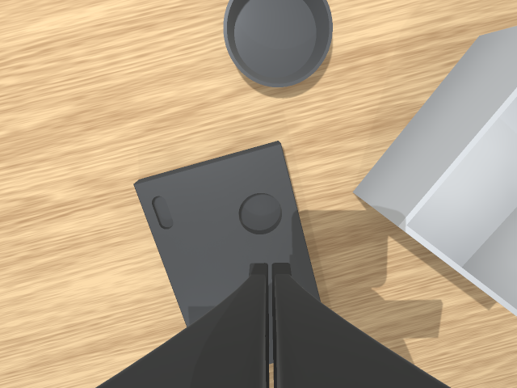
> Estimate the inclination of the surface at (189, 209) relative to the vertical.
90 deg.
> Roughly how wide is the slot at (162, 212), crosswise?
8 mm.
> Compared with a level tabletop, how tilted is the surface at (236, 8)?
72 deg.
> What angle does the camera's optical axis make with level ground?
75 deg.
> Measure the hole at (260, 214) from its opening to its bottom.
7 mm.
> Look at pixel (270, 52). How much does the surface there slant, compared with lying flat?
0 deg.
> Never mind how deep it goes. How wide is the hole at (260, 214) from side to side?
25 mm.
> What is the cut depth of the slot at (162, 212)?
4 mm.
